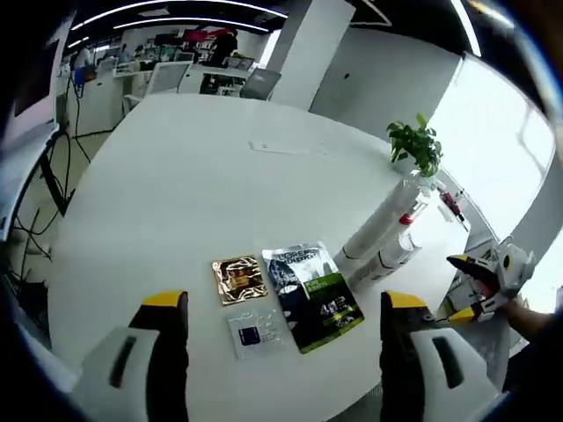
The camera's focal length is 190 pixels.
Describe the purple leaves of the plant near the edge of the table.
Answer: The plant's leaves are green, not purple.
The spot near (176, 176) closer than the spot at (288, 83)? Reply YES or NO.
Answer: YES
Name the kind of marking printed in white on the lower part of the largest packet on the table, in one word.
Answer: Number
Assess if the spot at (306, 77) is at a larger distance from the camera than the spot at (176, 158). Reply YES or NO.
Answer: YES
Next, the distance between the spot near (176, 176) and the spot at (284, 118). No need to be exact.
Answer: 63 centimeters
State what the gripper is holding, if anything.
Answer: Nothing
